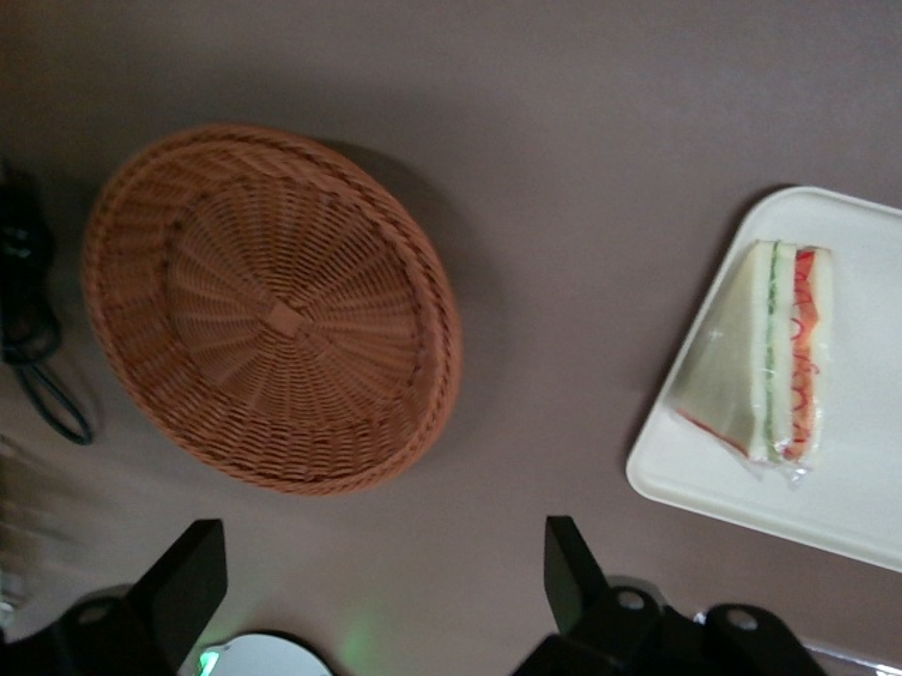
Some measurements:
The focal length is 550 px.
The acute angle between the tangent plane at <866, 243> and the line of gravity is 89 degrees.
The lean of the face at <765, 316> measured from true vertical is 36 degrees.
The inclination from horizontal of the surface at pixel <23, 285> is 79 degrees.
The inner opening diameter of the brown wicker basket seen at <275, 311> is 27.4 centimeters.
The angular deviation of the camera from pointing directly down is 27 degrees.
